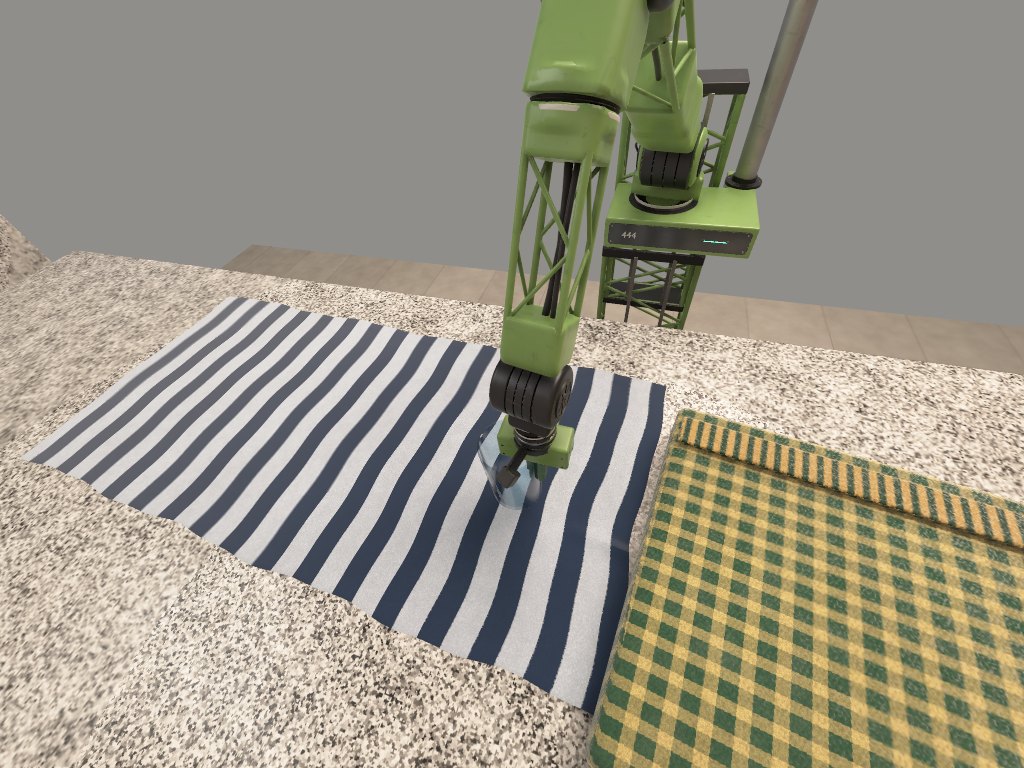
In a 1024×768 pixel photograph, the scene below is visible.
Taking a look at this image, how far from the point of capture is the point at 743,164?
3.378ft

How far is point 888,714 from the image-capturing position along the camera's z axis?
0.474 meters

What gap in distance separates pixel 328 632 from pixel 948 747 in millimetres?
826

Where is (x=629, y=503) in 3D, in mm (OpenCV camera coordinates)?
(225, 229, 771)

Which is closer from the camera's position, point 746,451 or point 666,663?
point 666,663

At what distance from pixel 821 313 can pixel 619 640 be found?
8.114 ft

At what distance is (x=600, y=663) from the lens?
611mm

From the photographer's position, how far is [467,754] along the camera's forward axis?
558 millimetres

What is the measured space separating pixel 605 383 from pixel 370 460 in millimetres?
570

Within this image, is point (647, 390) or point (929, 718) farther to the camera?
point (647, 390)

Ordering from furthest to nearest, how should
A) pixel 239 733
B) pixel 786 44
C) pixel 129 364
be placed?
1. pixel 129 364
2. pixel 786 44
3. pixel 239 733

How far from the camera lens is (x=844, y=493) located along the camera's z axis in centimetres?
64.1

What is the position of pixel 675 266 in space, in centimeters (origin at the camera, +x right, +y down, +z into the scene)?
(51.8, -37.2, 127.6)

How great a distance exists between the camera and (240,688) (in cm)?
63.1

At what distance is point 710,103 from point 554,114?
0.847 meters

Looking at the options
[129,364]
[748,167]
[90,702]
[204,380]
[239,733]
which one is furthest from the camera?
[129,364]

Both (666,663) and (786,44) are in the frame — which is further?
(786,44)

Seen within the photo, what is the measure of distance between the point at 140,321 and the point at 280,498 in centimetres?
97.5

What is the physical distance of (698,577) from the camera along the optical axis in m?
0.586

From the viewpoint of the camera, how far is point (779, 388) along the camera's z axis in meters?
0.919

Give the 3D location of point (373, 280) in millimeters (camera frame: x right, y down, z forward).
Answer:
(-995, -744, 2892)

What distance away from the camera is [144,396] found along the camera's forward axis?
42.54 inches

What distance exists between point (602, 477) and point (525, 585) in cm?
25.4
